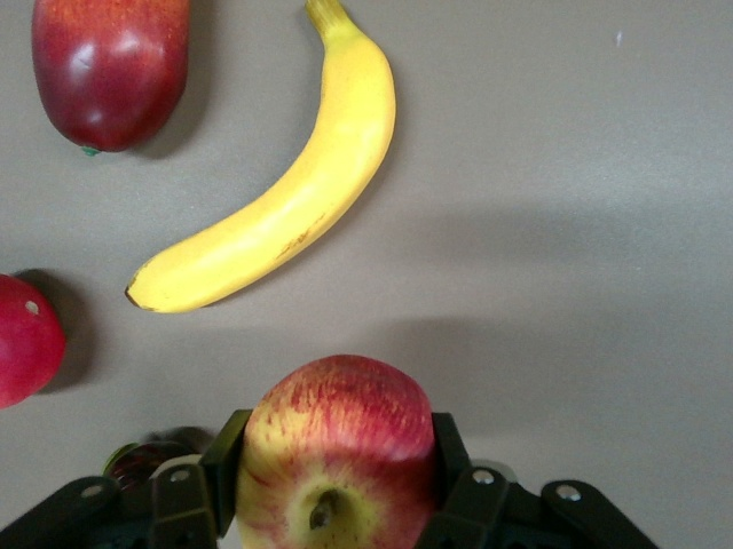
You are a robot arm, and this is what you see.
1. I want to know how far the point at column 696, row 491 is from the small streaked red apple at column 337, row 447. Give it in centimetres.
25.7 cm
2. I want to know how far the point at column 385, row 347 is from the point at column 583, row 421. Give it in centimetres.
12.4 cm
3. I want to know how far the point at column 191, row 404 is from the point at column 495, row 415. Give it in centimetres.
18.1 cm
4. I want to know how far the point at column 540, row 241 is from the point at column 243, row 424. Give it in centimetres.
18.3 cm
